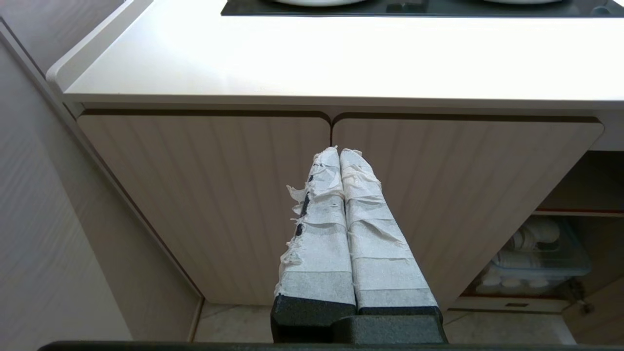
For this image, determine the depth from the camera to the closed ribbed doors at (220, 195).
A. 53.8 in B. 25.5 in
B
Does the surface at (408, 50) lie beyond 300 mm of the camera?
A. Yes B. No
A
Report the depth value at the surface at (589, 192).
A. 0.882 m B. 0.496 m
A
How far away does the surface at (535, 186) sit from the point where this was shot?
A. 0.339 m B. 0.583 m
B
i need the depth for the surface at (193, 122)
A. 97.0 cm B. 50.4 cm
B
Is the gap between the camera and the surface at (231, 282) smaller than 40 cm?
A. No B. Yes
A
